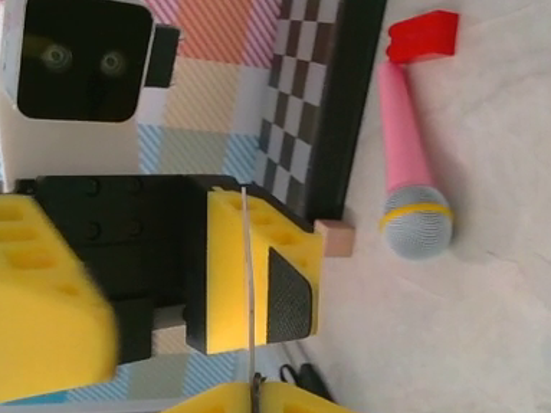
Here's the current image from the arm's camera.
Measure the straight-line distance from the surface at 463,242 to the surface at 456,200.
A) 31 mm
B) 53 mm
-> A)
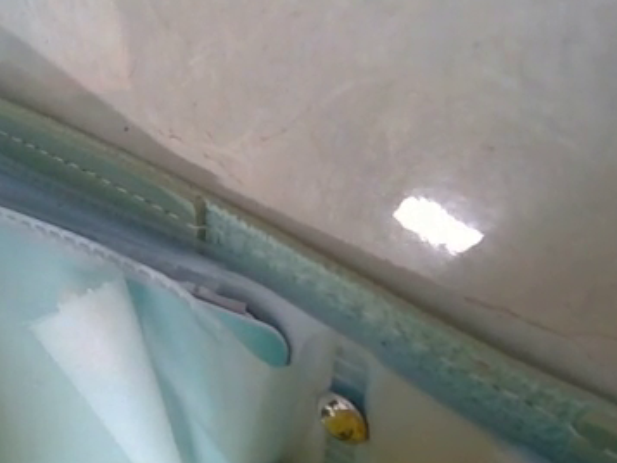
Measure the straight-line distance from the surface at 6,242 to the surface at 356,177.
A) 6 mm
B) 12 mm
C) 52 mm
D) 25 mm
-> C)
